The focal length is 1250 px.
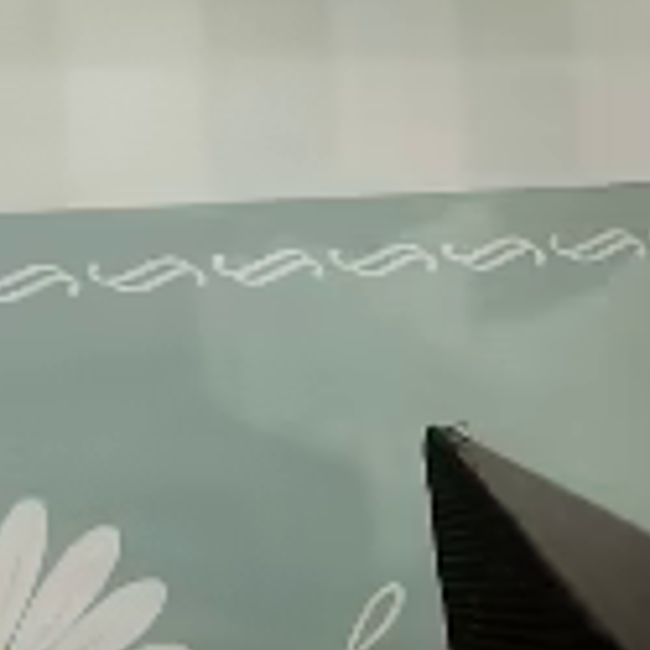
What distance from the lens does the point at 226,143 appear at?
0.343 metres

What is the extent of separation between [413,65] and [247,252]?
75 mm

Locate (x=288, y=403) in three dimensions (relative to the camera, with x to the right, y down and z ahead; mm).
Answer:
(-10, 22, 348)

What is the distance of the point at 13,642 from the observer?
0.318m

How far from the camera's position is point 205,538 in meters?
0.338

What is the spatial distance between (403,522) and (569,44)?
0.498 ft

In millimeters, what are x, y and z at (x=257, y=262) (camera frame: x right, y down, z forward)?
(-19, -17, 345)

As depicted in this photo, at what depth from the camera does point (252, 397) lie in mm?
344

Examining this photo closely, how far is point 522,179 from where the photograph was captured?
0.376 metres

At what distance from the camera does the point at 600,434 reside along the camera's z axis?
38.4 centimetres

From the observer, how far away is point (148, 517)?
0.332 metres

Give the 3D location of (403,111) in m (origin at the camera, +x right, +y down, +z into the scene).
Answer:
(0.022, -0.062, 0.363)

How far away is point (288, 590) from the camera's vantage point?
0.346 metres

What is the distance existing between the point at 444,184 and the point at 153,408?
0.353 feet

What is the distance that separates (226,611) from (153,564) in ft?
0.080

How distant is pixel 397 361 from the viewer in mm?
360

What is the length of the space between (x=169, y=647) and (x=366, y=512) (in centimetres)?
6.6

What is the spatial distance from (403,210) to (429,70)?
42 mm
